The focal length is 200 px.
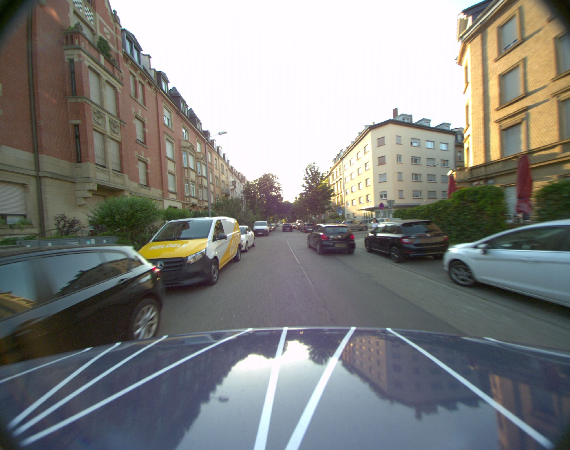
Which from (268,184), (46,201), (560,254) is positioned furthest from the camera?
(268,184)

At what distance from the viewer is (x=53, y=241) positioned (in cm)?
813

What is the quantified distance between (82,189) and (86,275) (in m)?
12.9

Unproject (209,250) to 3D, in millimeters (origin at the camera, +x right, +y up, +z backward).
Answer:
(-2034, -616, -5340)

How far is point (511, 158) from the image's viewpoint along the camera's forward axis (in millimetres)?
13115

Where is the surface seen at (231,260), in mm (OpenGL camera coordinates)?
(-1987, -1207, -7252)

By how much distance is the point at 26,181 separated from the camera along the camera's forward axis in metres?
9.21

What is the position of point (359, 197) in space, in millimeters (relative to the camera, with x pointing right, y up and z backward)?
(14310, 5800, -39083)

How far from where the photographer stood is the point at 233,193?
50.3 m

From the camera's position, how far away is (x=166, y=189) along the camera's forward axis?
67.0ft

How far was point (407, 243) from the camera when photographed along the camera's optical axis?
651 centimetres

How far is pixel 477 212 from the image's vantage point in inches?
333

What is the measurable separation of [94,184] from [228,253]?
1051cm

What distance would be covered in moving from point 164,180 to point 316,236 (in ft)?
61.3

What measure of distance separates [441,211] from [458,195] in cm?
111

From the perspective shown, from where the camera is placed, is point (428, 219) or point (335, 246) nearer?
point (335, 246)

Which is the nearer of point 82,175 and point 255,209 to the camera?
point 82,175

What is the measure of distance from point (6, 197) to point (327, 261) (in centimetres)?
1407

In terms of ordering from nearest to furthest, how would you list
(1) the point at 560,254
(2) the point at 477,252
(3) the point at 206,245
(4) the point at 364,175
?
(1) the point at 560,254, (2) the point at 477,252, (3) the point at 206,245, (4) the point at 364,175

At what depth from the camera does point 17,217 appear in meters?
9.01

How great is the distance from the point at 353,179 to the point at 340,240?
36926 mm

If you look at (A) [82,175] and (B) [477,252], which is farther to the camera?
(A) [82,175]

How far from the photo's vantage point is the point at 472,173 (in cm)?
1595
